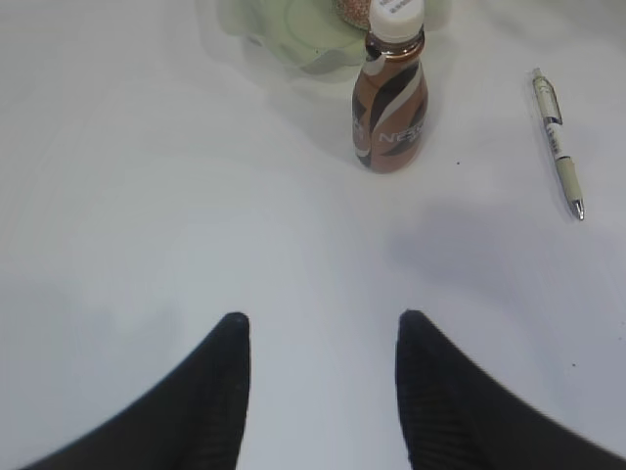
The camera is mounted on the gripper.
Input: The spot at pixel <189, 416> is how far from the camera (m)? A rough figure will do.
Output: around 0.07 meters
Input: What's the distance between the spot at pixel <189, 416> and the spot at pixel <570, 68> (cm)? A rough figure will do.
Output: around 48 centimeters
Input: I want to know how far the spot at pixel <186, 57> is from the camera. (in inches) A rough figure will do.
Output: around 19 inches
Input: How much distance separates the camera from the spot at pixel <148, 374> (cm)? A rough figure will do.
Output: around 38 centimeters
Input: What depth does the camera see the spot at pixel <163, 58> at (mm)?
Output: around 495 millimeters
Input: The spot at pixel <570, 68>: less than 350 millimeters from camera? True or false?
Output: false
